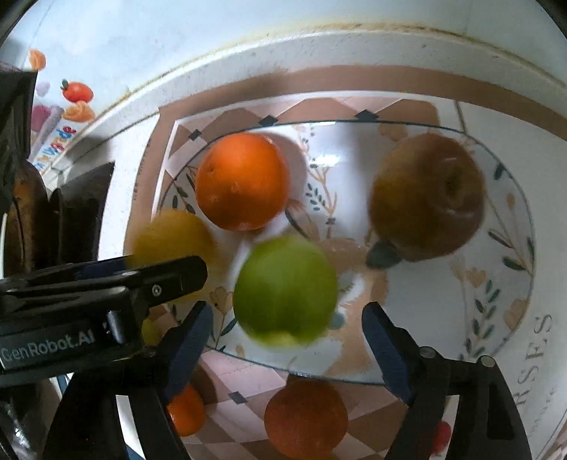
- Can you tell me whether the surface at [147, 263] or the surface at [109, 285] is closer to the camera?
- The surface at [109, 285]
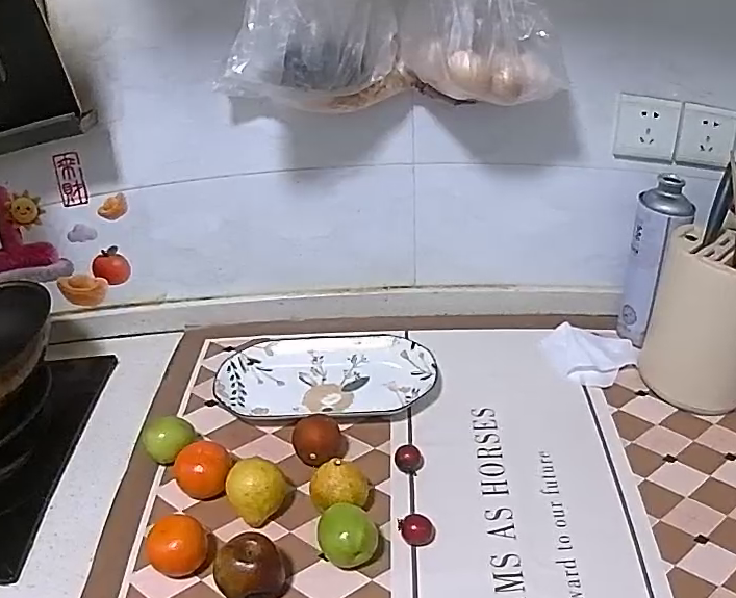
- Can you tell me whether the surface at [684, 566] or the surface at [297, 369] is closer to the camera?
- The surface at [684, 566]
